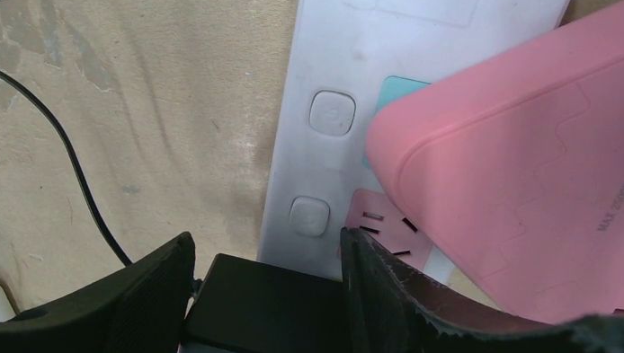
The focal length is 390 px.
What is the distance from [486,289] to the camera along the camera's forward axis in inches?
4.57

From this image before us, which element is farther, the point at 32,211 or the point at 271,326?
the point at 32,211

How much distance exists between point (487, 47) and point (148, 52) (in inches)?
5.32

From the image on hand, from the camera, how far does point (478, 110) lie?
0.308 ft

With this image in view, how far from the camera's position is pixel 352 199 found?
140 millimetres

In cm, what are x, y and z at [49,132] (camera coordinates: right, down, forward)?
(-13.6, -2.3, 19.2)

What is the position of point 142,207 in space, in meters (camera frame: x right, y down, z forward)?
(-0.090, 0.016, 0.201)

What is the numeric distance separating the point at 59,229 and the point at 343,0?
0.672 feet

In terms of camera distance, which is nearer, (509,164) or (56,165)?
(509,164)

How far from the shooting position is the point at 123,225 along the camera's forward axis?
0.208 meters

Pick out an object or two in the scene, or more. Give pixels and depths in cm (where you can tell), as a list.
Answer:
- pink strip (537, 178): 10.1 cm
- black adapter (267, 313): 12.9 cm
- thin black cable (61, 132)
- white strip (394, 33): 11.8 cm

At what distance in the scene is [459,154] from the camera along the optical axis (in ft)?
0.316

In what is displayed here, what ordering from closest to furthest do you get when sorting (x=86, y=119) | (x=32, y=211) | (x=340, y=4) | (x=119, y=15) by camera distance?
(x=340, y=4), (x=119, y=15), (x=86, y=119), (x=32, y=211)

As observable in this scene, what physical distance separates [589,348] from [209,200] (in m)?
0.175

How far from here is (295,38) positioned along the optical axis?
12.3 centimetres

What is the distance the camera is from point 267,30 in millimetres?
155

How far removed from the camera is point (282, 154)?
5.41 inches

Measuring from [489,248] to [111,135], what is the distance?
0.172m
